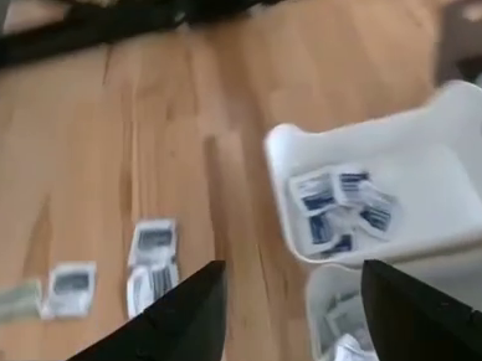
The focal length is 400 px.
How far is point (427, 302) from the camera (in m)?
0.078
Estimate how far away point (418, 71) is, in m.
0.471
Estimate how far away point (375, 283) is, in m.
0.094
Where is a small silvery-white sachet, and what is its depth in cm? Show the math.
Location: (71, 284)
Opposite edges: (68, 263), (68, 316)
Size in the image = 316 - 263 = 53 px
Real size ≈ 5.6 cm
Depth = focal length * real size / size in the image = 400 * 5.6 / 53 = 42.3 cm
